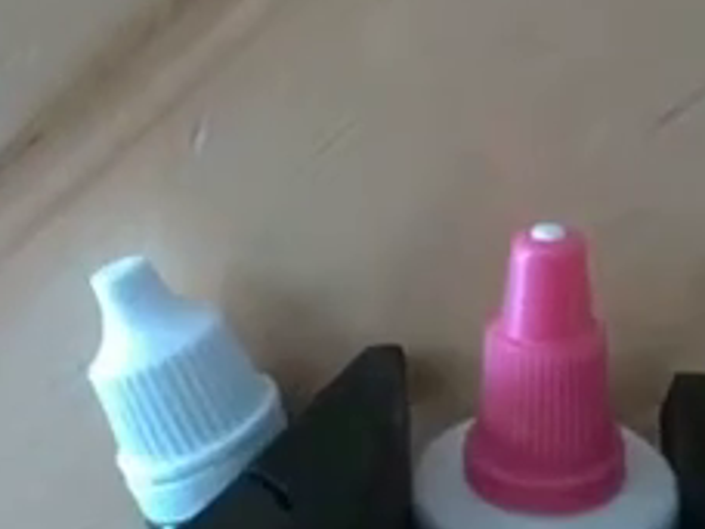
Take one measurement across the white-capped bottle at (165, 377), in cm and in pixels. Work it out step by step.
Real size ≈ 1.5 cm
Edges: (108, 421), (229, 330)
Size in the image = √((229 - 108)² + (421 - 330)²) = 151 px
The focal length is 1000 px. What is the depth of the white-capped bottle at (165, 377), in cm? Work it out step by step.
Depth = focal length · real size / size in the image = 1000 · 1.5 / 151 = 9.9 cm
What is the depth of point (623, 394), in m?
0.12
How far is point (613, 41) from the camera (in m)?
0.11
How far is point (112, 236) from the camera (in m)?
0.11
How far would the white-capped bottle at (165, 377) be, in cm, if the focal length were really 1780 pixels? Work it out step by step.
Depth = focal length · real size / size in the image = 1780 · 1.5 / 151 = 17.7 cm
